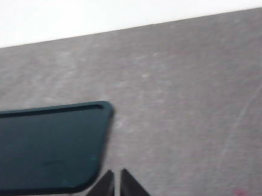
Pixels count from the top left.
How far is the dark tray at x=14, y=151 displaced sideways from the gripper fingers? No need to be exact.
0.13 m left

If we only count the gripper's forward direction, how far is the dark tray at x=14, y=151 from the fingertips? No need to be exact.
around 0.21 m

